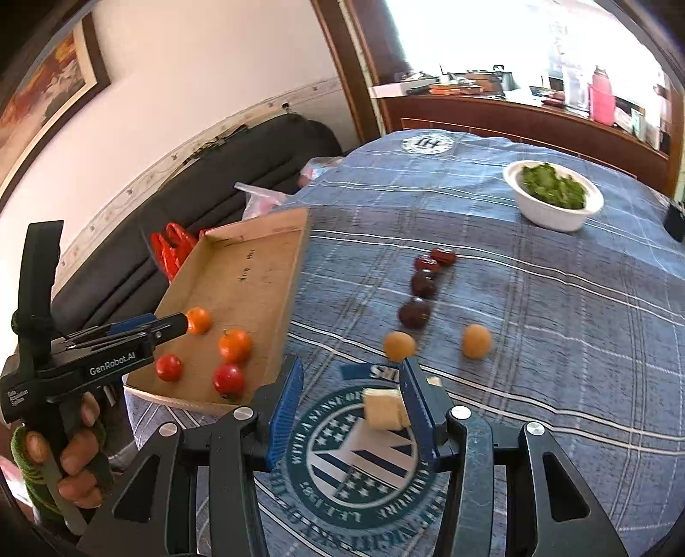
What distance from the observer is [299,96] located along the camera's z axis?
1186mm

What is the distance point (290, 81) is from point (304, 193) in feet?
3.989

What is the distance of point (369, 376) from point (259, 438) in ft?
0.520

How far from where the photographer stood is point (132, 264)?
889 millimetres

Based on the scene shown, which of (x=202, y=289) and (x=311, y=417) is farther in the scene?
(x=202, y=289)

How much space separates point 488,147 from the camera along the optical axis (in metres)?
0.457

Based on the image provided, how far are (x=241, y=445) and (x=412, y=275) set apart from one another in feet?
0.741

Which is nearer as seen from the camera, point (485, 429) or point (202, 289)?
point (485, 429)

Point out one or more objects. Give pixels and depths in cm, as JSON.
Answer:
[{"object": "tabletop", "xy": [535, 300], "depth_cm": 21.1}]

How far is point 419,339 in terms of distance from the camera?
0.745 feet

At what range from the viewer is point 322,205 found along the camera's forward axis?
415 millimetres

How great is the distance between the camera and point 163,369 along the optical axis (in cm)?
23.8

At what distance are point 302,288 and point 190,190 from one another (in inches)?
40.27

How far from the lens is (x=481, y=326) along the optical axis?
0.196m

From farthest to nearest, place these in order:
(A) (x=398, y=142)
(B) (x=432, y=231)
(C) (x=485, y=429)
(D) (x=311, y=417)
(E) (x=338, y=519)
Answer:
(A) (x=398, y=142), (B) (x=432, y=231), (D) (x=311, y=417), (E) (x=338, y=519), (C) (x=485, y=429)

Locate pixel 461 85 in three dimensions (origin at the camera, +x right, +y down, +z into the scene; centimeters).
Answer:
(40.8, -76.0, 66.6)

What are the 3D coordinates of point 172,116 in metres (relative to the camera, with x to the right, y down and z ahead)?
(-0.893, -0.903, 0.874)

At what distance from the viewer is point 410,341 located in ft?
0.682
